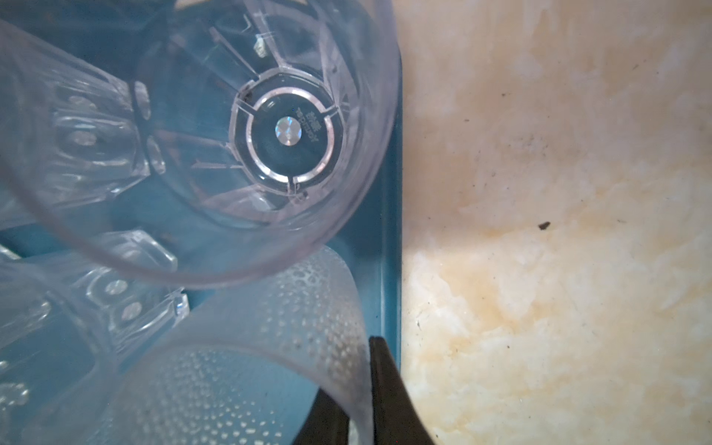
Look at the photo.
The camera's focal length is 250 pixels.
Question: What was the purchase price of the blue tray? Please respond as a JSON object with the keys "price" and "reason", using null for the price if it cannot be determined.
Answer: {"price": null, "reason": "The purchase price cannot be determined from the photograph."}

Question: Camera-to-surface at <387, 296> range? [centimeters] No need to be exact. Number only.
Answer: 16

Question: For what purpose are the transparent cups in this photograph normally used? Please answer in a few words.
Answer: Holding beverages for drinking

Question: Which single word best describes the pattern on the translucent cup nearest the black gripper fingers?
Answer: Dotted

